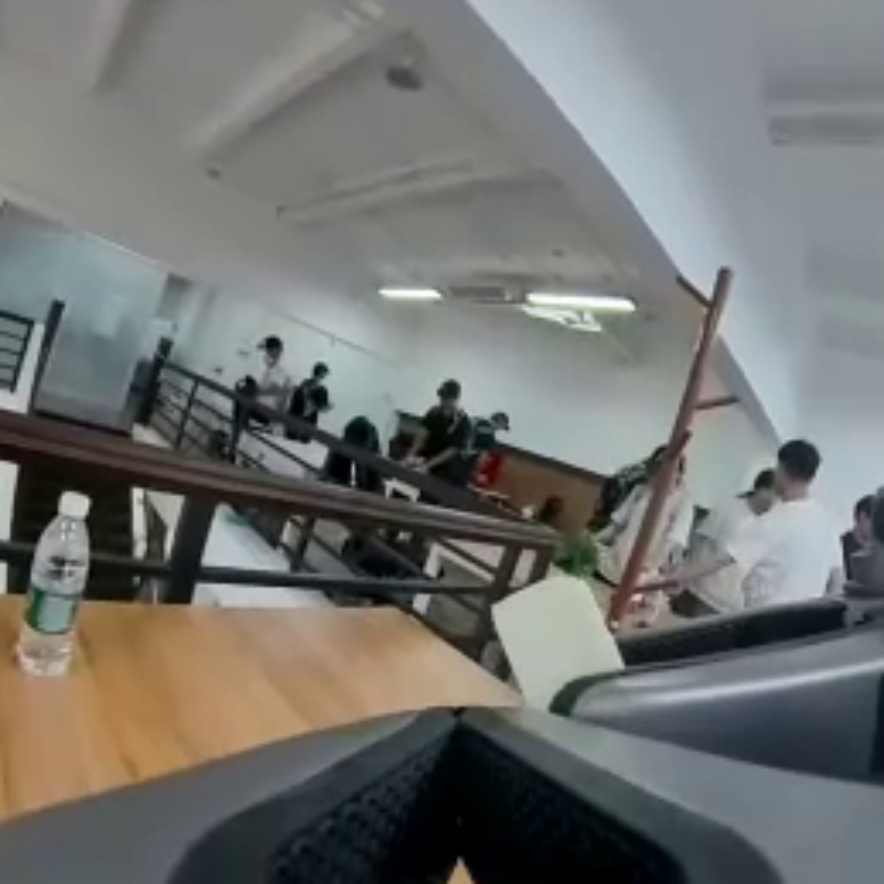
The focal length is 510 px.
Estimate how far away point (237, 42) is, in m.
3.021
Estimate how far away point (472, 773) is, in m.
0.096
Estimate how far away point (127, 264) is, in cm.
501.2
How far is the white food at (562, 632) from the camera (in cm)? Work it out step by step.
Physical span: about 2.6 cm
Edges: (511, 660), (603, 610)
Apparent span = sqrt((603 - 511)^2 + (660 - 610)^2) = 105 px
Depth = focal length * physical span / apparent span = 510 * 2.6 / 105 = 12.6 cm
